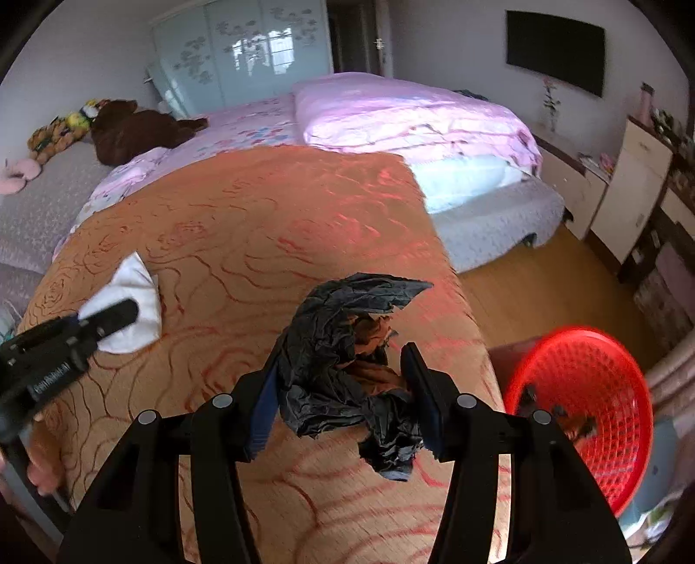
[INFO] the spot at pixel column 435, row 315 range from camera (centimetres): 16
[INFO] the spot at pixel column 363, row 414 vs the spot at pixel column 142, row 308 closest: spot at pixel column 363, row 414
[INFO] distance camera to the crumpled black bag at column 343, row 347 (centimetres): 10
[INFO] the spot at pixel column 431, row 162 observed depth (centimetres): 71
